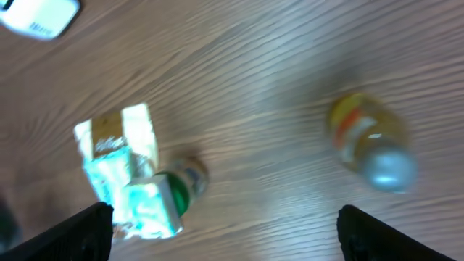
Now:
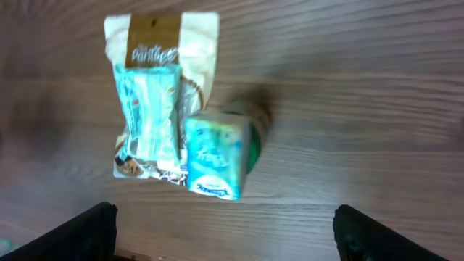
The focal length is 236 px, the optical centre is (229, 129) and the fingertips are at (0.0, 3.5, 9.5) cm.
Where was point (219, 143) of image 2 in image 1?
[146, 198]
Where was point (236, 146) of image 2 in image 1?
[157, 197]
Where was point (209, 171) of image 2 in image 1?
[147, 219]
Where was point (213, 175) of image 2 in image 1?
[151, 221]
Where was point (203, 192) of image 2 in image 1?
[150, 236]
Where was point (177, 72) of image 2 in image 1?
[128, 151]
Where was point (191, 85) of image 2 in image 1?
[141, 157]
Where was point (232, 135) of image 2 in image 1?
[152, 191]
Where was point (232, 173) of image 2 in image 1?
[162, 217]
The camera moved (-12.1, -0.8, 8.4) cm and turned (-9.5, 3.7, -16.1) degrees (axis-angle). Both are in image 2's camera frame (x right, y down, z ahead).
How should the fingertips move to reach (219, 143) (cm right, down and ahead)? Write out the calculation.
In image 1: (146, 198)
Lens distortion: small
Without the rotation = (146, 198) rotated by (9.5, -3.7, 16.1) degrees = (120, 131)
Parallax in x = 120 − 219 = -99 px
Pixels from centre = 120 − 229 = -109 px
Depth = (focal length × move right − pixels from centre × move ahead) ÷ parallax = (236 × (-12.1) − (-109) × 8.4) ÷ (-99) = (-2855.6 − (-915.6)) ÷ (-99) = -1940 ÷ (-99) = 19.6 cm
Right of the camera = (x − centre x) × depth ÷ focal length = (219 − 229) × 19.6 ÷ 236 = -0.8 cm
Down from the camera = (y − centre y) × depth ÷ focal length = (143 − 129) × 19.6 ÷ 236 = 1.2 cm
Offset = (right, down, depth) − fingertips = (-0.8, 1.2, 19.6) − (0.0, 3.5, 9.5) = (-0.8, -2.3, 10.1) cm
Between the fingers? no
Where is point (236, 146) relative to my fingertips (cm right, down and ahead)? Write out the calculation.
In image 1: (157, 197)
Lens distortion: small
Without the rotation = (157, 197) rotated by (9.5, -3.7, 16.1) degrees = (132, 133)
Parallax in x = 132 − 236 = -104 px
Pixels from centre = 132 − 229 = -97 px
Depth = (focal length × move right − pixels from centre × move ahead) ÷ parallax = (236 × (-12.1) − (-97) × 8.4) ÷ (-104) = (-2855.6 − (-814.8)) ÷ (-104) = -2040.8 ÷ (-104) = 19.6 cm
Right of the camera = (x − centre x) × depth ÷ focal length = (236 − 229) × 19.6 ÷ 236 = 0.6 cm
Down from the camera = (y − centre y) × depth ÷ focal length = (146 − 129) × 19.6 ÷ 236 = 1.4 cm
Offset = (right, down, depth) − fingertips = (0.6, 1.4, 19.6) − (0.0, 3.5, 9.5) = (0.6, -2.1, 10.1) cm
Between the fingers? no
